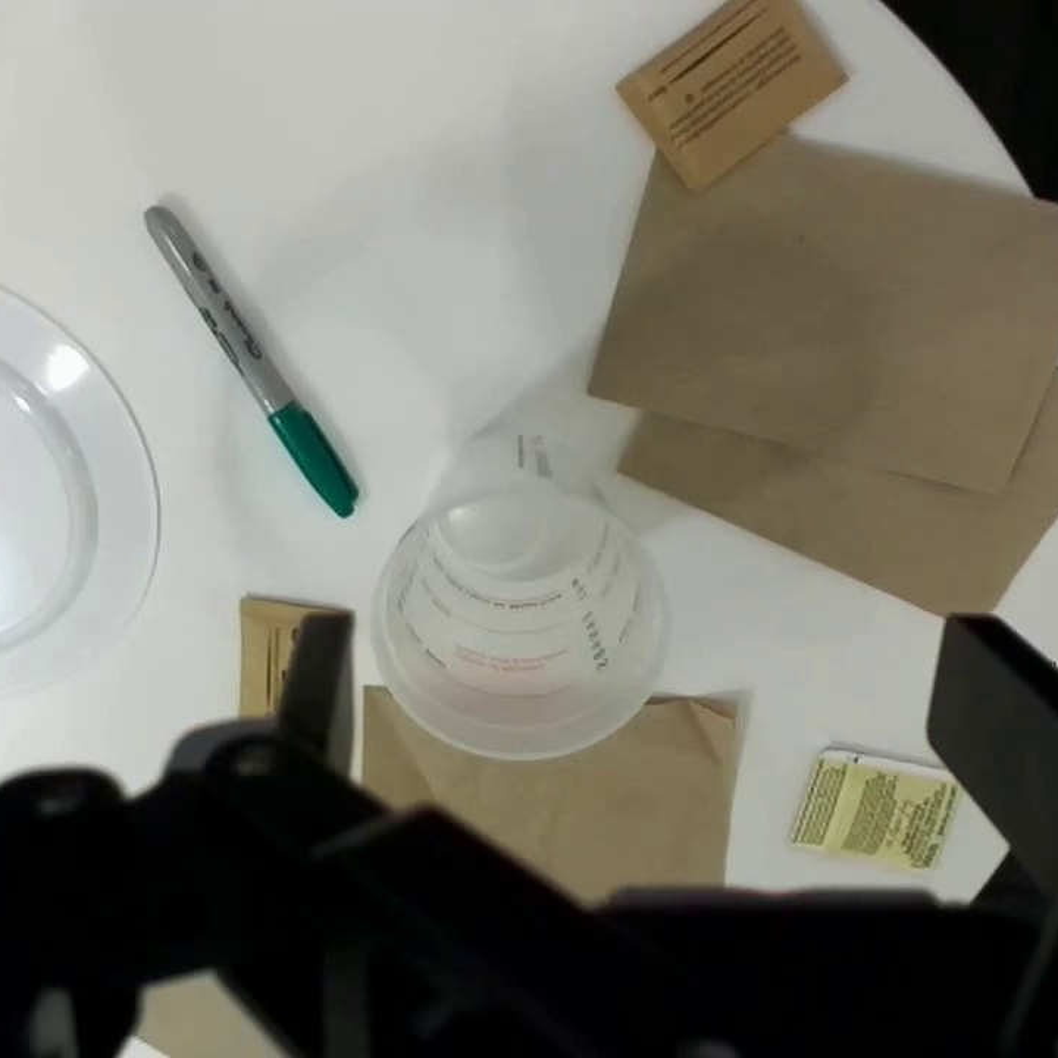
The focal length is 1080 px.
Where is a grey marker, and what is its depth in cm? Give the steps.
Location: (224, 322)
Edges: (147, 211), (352, 512)
Span in the image = sqrt((352 - 147)**2 + (512 - 211)**2) = 364 px
Actual span ~ 13.5 cm
Depth = focal length * actual span / span in the image = 1080 * 13.5 / 364 = 40.1 cm
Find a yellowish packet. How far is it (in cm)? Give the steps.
Location: (876, 807)
Edges: (803, 795), (950, 824)
Span in the image = sqrt((950 - 803)**2 + (824 - 795)**2) = 150 px
Actual span ~ 6.6 cm
Depth = focal length * actual span / span in the image = 1080 * 6.6 / 150 = 47.5 cm
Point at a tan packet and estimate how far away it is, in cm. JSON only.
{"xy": [735, 90], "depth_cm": 36.8}
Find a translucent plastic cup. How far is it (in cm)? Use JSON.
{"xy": [519, 634], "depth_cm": 40.4}
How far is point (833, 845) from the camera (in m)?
0.481
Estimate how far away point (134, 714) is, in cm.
47.5
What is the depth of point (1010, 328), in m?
0.395
